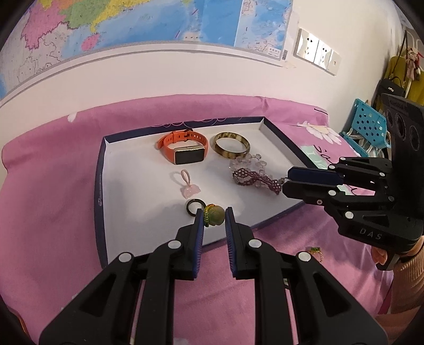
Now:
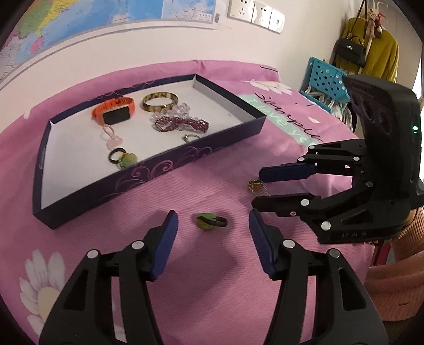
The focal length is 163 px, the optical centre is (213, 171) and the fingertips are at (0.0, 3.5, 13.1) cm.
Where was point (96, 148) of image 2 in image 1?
[168, 190]
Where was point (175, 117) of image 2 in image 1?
[252, 171]
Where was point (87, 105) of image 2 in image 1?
[151, 132]
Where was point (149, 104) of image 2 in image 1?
[222, 148]
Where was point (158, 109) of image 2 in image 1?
[233, 156]
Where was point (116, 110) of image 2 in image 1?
[192, 150]
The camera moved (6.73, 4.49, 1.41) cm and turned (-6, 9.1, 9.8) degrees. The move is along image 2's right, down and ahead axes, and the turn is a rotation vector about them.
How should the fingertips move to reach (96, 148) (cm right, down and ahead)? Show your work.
In image 1: (168, 190)
Lens distortion: too large to triangulate
Estimated depth ~ 16.5 cm
Right of the camera ~ -14.6 cm
Down from the camera ~ -2.9 cm
Offset = (right, down, depth) - fingertips = (-14.6, -2.9, 16.5) - (0.0, 3.5, 13.1) = (-14.6, -6.4, 3.4) cm
Between the fingers? no
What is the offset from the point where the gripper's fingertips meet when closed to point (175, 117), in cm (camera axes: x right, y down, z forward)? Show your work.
In image 1: (252, 171)
Lens distortion: small
With the camera's turn undone = (252, 171) rotated by (6, -9.1, -9.8) degrees = (224, 150)
Disparity in x = 224 - 175 = 49 px
Pixels from centre = 224 - 213 = 11 px
Depth = (focal length * move right - pixels from centre * move ahead) / disparity = (163 * 6.73 - 11 * 1.41) / 49 = (1096.99 - 15.51) / 49 = 1081.48 / 49 = 22.1 cm
Right of the camera ~ -5.5 cm
Down from the camera ~ -7.8 cm
Offset = (right, down, depth) - fingertips = (-5.5, -7.8, 22.1) - (0.0, 3.5, 13.1) = (-5.5, -11.3, 9.0) cm
Between the fingers? no
